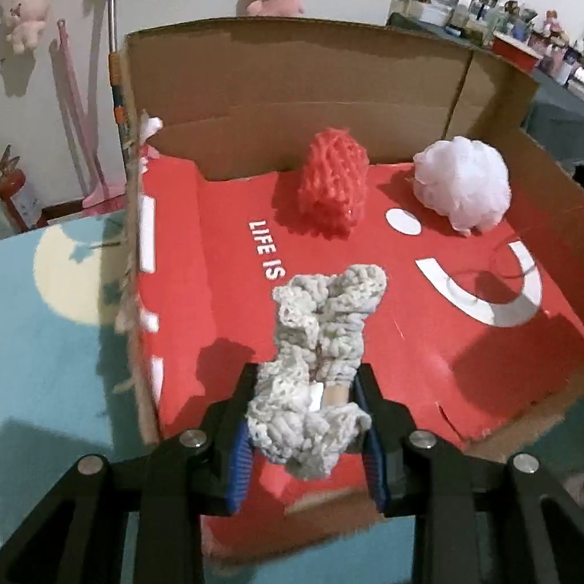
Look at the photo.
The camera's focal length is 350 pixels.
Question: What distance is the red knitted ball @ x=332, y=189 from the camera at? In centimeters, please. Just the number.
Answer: 22.7

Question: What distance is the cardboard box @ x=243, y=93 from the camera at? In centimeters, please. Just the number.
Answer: 22.4

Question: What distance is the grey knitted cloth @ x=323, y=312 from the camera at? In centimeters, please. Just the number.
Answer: 11.9

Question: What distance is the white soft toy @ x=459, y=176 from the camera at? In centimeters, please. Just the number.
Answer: 25.1

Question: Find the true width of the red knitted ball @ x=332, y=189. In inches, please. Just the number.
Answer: 1.8

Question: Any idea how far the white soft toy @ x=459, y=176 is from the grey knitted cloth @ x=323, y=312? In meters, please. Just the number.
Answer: 0.200

